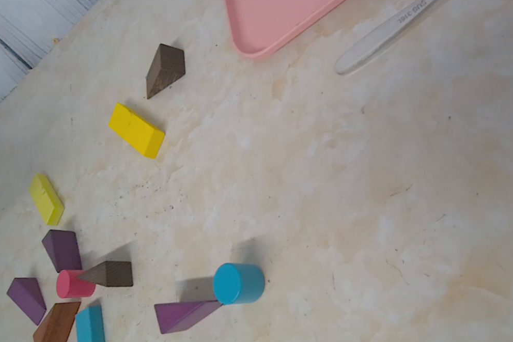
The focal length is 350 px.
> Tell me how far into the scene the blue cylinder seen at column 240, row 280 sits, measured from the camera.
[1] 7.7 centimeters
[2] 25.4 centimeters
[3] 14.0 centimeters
2
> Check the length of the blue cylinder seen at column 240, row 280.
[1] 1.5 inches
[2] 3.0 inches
1
